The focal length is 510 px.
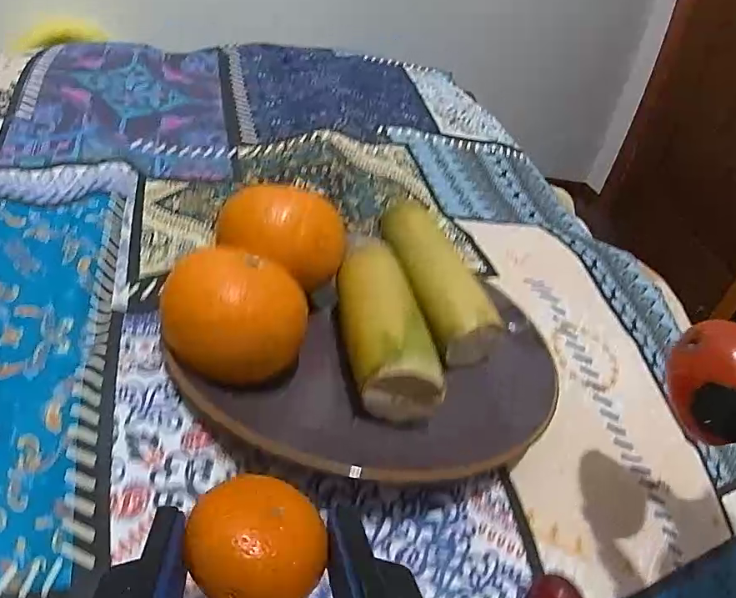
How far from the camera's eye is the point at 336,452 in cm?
18.3

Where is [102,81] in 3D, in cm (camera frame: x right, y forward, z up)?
(-23.3, 40.8, 21.7)

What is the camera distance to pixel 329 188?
383 millimetres

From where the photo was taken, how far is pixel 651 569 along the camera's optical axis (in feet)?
0.67

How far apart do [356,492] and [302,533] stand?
10.2 centimetres

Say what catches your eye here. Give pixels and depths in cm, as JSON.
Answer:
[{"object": "orange", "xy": [257, 544], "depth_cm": 9.4}]

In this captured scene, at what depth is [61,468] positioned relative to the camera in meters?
0.16

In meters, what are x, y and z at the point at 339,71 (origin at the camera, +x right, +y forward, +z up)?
(-0.020, 0.534, 0.254)

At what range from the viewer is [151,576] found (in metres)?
0.08

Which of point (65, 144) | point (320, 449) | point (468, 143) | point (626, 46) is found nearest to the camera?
point (320, 449)

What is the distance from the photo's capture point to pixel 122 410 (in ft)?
0.60

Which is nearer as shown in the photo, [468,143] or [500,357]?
[500,357]

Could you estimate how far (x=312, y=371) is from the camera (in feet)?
0.76

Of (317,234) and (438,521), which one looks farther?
(317,234)

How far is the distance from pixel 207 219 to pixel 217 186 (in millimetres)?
51

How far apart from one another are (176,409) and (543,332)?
22.5 centimetres

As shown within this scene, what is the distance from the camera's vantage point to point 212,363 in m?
0.19

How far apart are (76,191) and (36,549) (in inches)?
9.88
